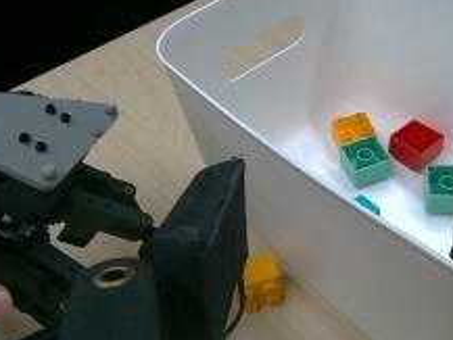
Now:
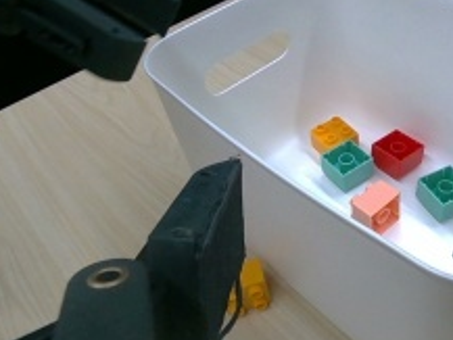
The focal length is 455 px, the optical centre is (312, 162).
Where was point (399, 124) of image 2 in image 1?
[418, 114]
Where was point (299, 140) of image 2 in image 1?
[313, 130]
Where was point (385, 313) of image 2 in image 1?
[412, 318]
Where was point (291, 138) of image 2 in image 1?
[305, 127]
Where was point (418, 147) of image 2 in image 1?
[438, 137]
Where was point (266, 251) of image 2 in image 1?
[282, 245]
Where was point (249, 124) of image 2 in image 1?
[262, 112]
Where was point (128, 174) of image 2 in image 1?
[135, 161]
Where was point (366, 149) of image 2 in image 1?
[384, 142]
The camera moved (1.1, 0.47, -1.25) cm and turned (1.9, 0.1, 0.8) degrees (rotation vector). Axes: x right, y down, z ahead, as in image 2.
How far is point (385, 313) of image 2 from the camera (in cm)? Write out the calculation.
Match in image 1: (412, 318)
Lens distortion: small
Without the rotation = (412, 318) rotated by (-1.9, -0.1, -0.8) degrees = (415, 334)
Disparity in x = 415 - 385 = 30 px
Pixels from centre = 415 - 312 = 103 px
Depth = (focal length * move right - pixels from centre * move ahead) / disparity = (455 * 1.1 - 103 * (-1.25)) / 30 = (500.5 - (-128.75)) / 30 = 629.25 / 30 = 21.0 cm
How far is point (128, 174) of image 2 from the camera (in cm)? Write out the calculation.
Match in image 1: (135, 161)
Lens distortion: small
Without the rotation = (135, 161) rotated by (-1.9, -0.1, -0.8) degrees = (134, 179)
Disparity in x = 134 - 128 = 6 px, too small to triangulate
Estimated depth: about 42.4 cm
